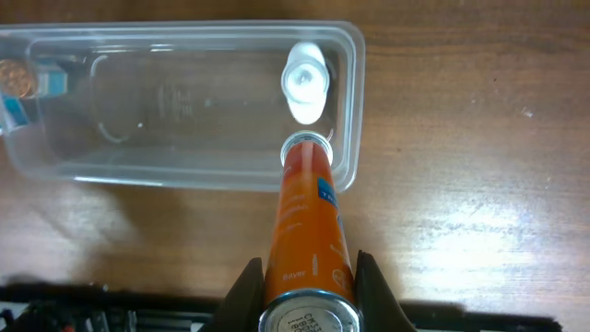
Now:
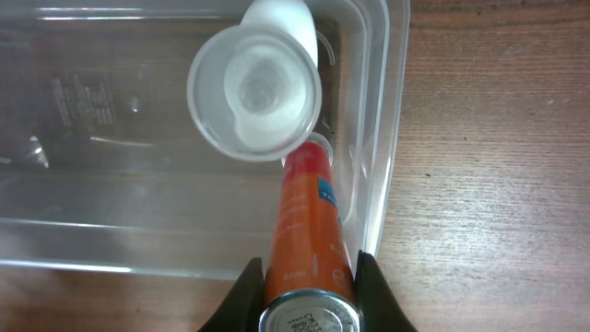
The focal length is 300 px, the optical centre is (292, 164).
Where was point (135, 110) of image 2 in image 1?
[207, 106]
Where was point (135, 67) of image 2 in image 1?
[211, 79]
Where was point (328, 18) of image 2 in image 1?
[333, 51]
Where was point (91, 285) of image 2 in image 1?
[160, 235]
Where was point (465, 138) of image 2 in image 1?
[421, 125]
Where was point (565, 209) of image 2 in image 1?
[494, 176]
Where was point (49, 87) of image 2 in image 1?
[155, 91]
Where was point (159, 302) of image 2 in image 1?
[207, 250]
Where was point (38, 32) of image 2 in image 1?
[154, 58]
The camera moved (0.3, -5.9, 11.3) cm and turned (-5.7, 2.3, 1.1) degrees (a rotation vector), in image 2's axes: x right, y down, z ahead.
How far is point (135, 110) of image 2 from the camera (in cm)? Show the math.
In image 1: (207, 106)
Lens distortion: small
Without the rotation = (207, 106) rotated by (5.7, -2.3, -1.1) degrees = (190, 75)
Parallax in x = 190 − 135 = 55 px
Pixels from centre = 190 − 292 = -102 px
Depth = (focal length × move right − pixels from centre × move ahead) ÷ parallax = (300 × 0.3 − (-102) × 11.3) ÷ 55 = (90 − (-1152.6)) ÷ 55 = 1242.6 ÷ 55 = 22.6 cm
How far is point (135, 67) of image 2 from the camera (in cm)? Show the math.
In image 1: (211, 79)
Lens distortion: small
Without the rotation = (211, 79) rotated by (5.7, -2.3, -1.1) degrees = (193, 46)
Parallax in x = 193 − 135 = 58 px
Pixels from centre = 193 − 292 = -99 px
Depth = (focal length × move right − pixels from centre × move ahead) ÷ parallax = (300 × 0.3 − (-99) × 11.3) ÷ 58 = (90 − (-1118.7)) ÷ 58 = 1208.7 ÷ 58 = 20.8 cm
